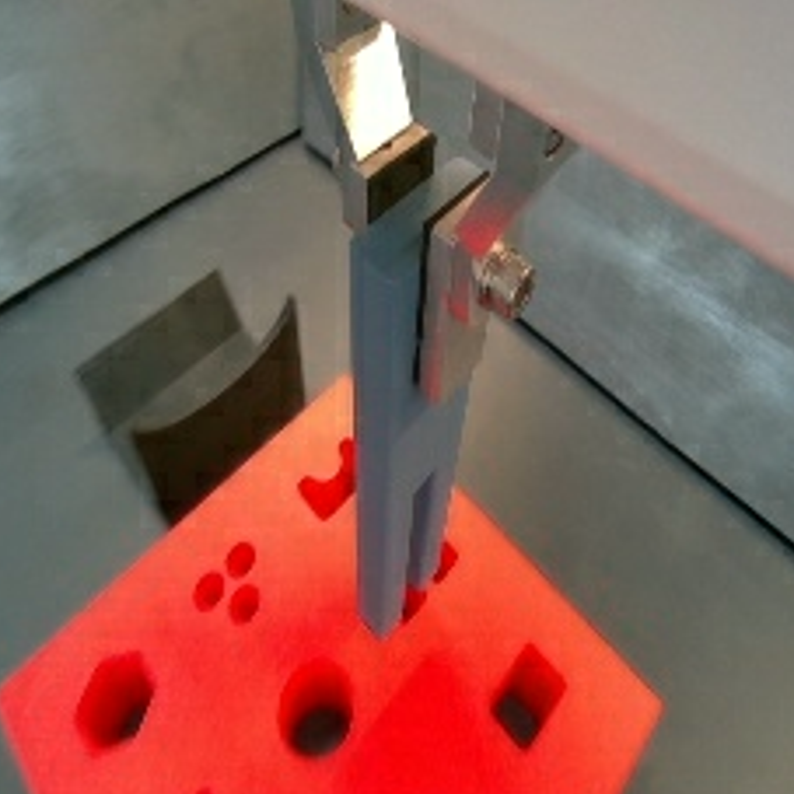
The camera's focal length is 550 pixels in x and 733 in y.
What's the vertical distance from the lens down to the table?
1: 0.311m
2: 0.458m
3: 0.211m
1
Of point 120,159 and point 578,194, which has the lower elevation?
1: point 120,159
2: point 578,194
1
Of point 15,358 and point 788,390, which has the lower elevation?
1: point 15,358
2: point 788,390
1
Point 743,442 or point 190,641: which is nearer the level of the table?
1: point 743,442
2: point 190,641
1
